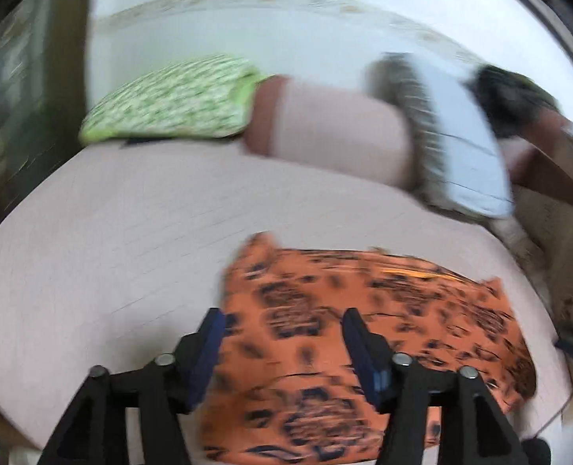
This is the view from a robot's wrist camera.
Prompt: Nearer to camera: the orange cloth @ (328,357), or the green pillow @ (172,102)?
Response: the orange cloth

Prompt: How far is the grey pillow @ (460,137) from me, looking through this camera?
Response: 504 millimetres

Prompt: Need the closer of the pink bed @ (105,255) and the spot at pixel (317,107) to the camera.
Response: the pink bed @ (105,255)

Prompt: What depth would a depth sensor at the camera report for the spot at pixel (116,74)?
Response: 682 millimetres

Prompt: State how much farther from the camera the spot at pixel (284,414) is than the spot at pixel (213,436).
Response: 26 millimetres

